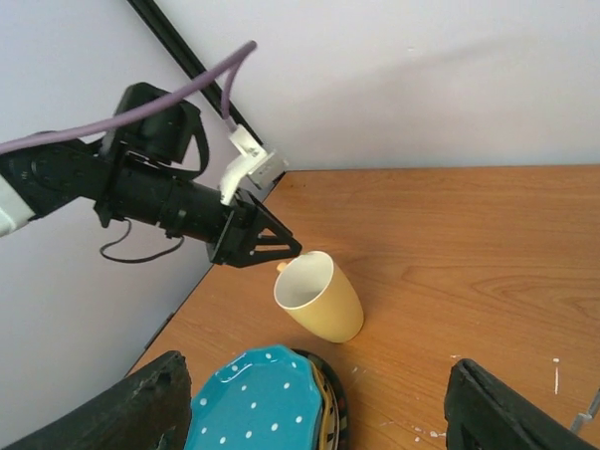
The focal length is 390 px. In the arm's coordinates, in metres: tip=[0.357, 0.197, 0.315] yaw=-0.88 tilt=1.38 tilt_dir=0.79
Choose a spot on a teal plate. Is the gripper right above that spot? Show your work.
Teal plate: at (254, 427)
Going straight down, the gripper lands: below the picture
Error right in the picture ~ -0.221 m
Error up in the picture ~ 0.131 m
Picture right, in the arm's axes = (cos(yaw), sin(yaw)) = (cos(-0.88), sin(-0.88)) = (0.637, -0.771)
Picture up, in the arm's axes = (-sin(yaw), cos(yaw)) = (0.771, 0.637)
Move = error right * picture right + error up * picture up = -0.221 * (0.637, -0.771) + 0.131 * (0.771, 0.637) = (-0.040, 0.254) m
Target = tip + move = (0.357, 0.197) + (-0.040, 0.254) = (0.317, 0.451) m
Length of the move = sqrt((-0.040)**2 + 0.254**2) = 0.257 m
Lined up (within 0.02 m)? 0.257 >= 0.02, so no
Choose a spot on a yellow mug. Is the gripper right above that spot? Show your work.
Yellow mug: at (327, 301)
Going straight down, the gripper lands: below the picture
Error right in the picture ~ -0.109 m
Error up in the picture ~ 0.228 m
Picture right, in the arm's axes = (cos(yaw), sin(yaw)) = (cos(-0.88), sin(-0.88)) = (0.637, -0.771)
Picture up, in the arm's axes = (-sin(yaw), cos(yaw)) = (0.771, 0.637)
Move = error right * picture right + error up * picture up = -0.109 * (0.637, -0.771) + 0.228 * (0.771, 0.637) = (0.106, 0.229) m
Target = tip + move = (0.357, 0.197) + (0.106, 0.229) = (0.463, 0.426) m
Length of the move = sqrt(0.106**2 + 0.229**2) = 0.252 m
Lined up (within 0.02 m)? 0.252 >= 0.02, so no
